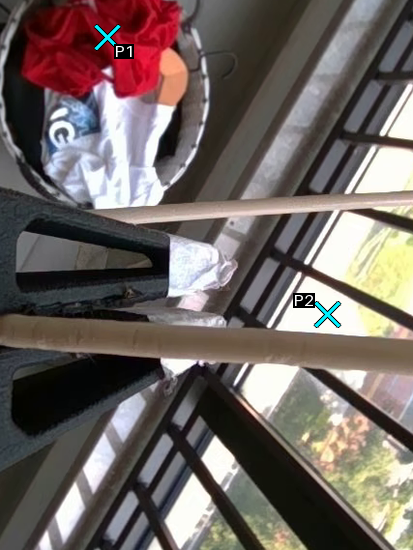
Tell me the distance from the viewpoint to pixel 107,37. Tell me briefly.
Looking through the camera, pixel 107,37 is about 33.4 inches away.
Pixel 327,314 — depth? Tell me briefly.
The distance between the lens and pixel 327,314 is 41.5 inches.
